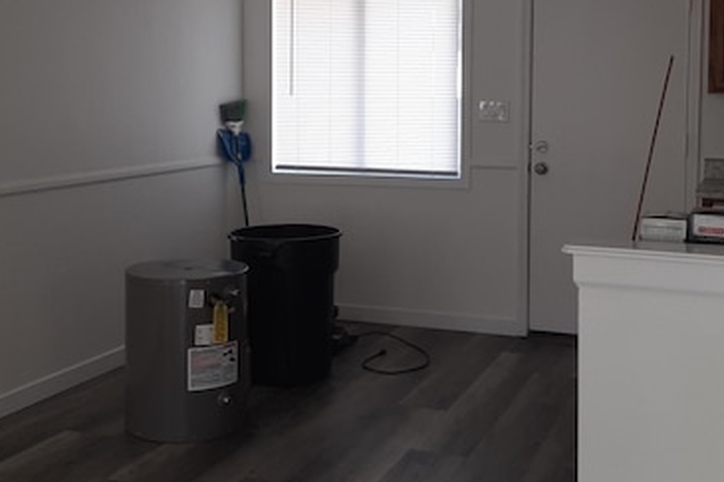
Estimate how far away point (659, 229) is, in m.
2.533
